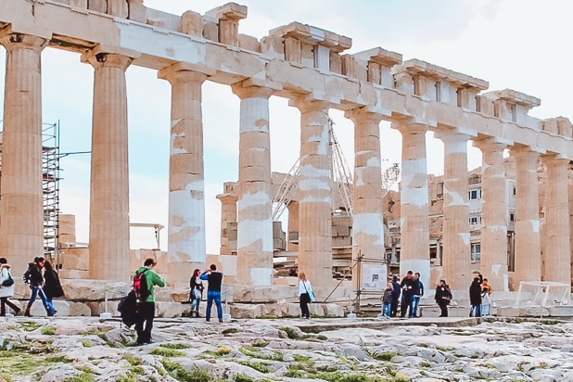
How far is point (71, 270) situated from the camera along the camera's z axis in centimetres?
3930

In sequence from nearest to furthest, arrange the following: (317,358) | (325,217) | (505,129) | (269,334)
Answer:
1. (317,358)
2. (269,334)
3. (325,217)
4. (505,129)

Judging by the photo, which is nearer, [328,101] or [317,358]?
[317,358]

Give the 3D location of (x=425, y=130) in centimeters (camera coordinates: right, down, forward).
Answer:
(545, -239, 3885)

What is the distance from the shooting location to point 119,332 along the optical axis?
55.5 ft

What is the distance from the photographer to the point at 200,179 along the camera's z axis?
3087cm

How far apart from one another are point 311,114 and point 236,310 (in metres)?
9.64

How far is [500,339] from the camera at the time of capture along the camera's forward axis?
23649 millimetres

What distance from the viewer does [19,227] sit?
26209 millimetres

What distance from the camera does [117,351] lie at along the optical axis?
49.7 feet

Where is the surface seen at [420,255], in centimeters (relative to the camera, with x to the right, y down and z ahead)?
(513, 247, 3792)

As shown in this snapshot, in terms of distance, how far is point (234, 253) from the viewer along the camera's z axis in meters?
47.6

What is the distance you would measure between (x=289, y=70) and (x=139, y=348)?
1929 cm

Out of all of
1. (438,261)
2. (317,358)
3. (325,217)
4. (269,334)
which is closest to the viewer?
(317,358)

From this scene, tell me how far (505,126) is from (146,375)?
3199 cm

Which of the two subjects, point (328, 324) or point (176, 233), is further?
point (176, 233)

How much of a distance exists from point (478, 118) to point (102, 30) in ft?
61.0

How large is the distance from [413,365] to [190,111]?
50.6 feet

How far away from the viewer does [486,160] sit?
1669 inches

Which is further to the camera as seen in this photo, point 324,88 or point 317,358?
point 324,88

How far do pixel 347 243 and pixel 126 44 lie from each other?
73.9 ft

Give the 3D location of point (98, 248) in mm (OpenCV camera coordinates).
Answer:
(-5429, 1679, 27975)

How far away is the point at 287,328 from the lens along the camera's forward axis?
2080cm
